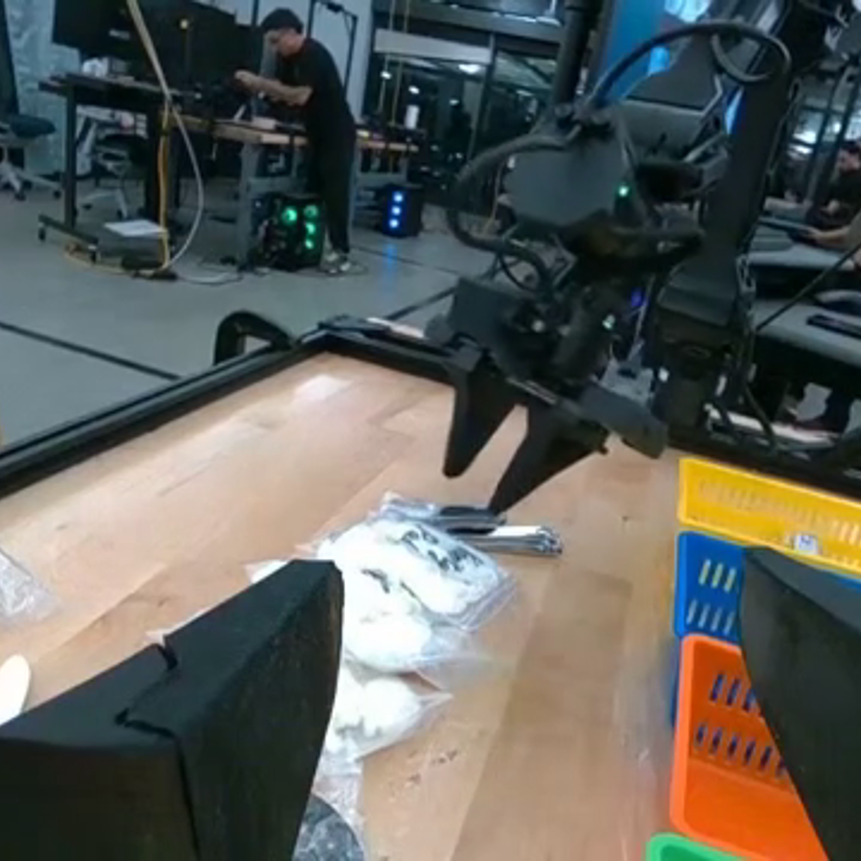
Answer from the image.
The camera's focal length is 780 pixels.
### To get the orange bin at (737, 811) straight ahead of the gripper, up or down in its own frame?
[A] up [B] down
[B]

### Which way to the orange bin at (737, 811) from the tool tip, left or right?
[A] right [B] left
[A]

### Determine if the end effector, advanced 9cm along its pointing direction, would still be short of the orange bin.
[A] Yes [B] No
[A]

